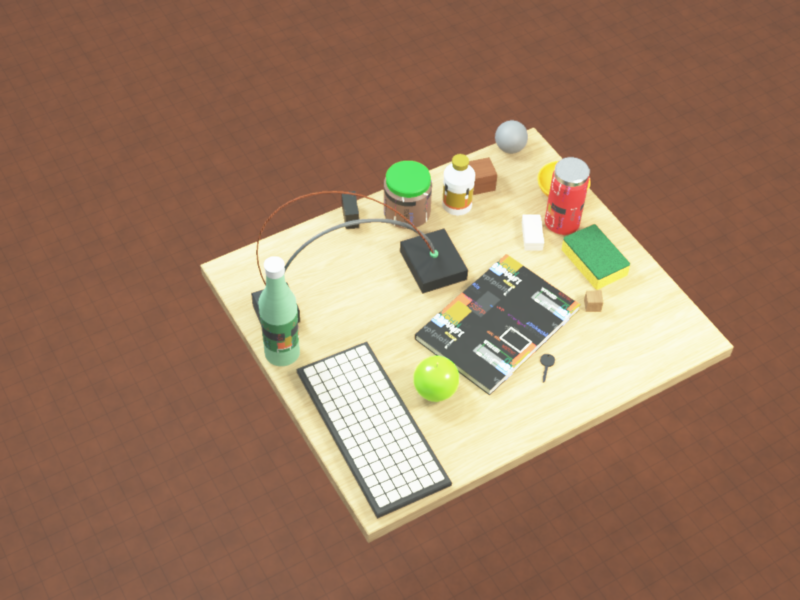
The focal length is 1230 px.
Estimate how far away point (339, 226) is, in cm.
200.3
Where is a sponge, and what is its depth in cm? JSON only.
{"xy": [595, 256], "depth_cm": 215.9}
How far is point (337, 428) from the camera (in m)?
1.950
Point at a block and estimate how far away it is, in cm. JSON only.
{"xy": [593, 301], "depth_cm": 210.6}
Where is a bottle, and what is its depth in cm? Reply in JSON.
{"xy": [278, 316], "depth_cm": 193.3}
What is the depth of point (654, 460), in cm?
303.6
